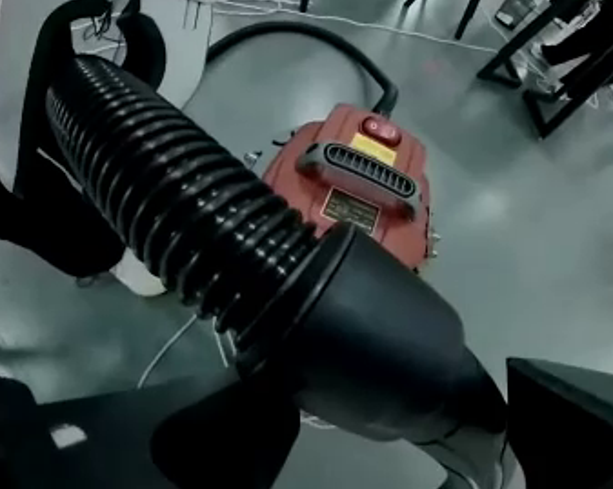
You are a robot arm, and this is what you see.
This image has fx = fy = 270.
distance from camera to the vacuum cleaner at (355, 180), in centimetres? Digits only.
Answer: 27.5
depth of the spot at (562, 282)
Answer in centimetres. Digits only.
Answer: 79.9
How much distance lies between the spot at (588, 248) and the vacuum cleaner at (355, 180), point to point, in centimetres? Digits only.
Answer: 141.5
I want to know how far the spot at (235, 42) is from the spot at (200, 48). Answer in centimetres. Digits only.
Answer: 103.4
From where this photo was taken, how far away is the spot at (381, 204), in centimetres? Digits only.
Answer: 29.6
